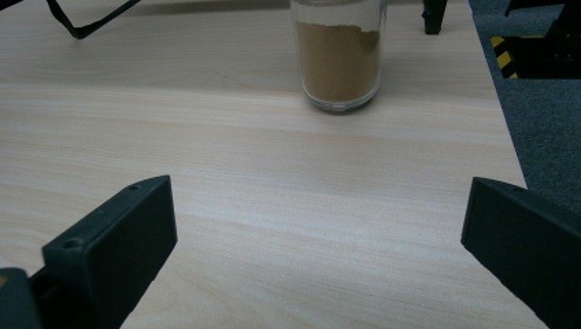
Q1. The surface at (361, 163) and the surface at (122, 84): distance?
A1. My estimate is 24.5 centimetres.

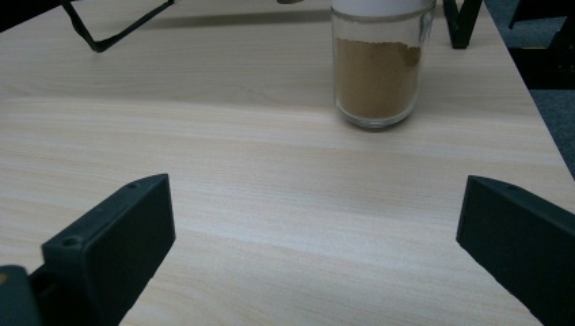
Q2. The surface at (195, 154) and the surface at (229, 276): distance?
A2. My estimate is 10.0 centimetres.

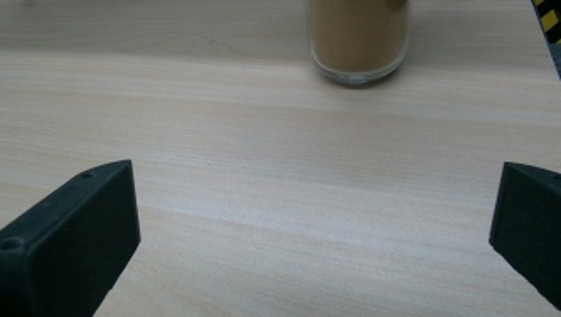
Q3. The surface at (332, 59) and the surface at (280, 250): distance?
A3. My estimate is 11.0 centimetres.

